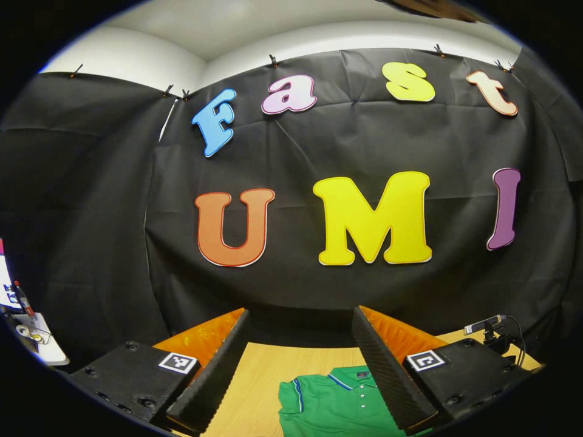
Input: How much distance separates the camera from the point at [260, 101]? Reply in plain English.
Output: It's roughly 0.580 m from the lens.
Input: The point at [378, 216] or the point at [143, 264]: which one is farther away from the camera? Reply in plain English.
Output: It's the point at [143, 264].
Input: Estimate the camera's range to the point at [192, 237]. Reply in plain English.
Output: 0.600 m, roughly.
Input: How far is the point at [324, 127] from where the picture was taken? Reply in plain English.
Output: I'd say 0.494 m.
Input: the depth at the point at [294, 85]? Reply in plain English.
Output: 0.527 m from the camera.
